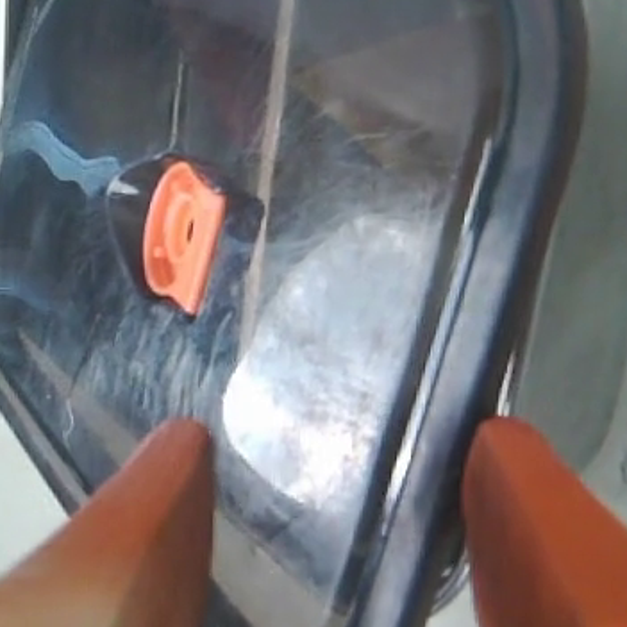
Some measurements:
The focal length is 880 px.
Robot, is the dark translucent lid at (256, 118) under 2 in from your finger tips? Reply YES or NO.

NO.

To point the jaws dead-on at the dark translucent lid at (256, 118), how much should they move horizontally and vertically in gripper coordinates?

Left by 0.7 in; up by 1.5 in.

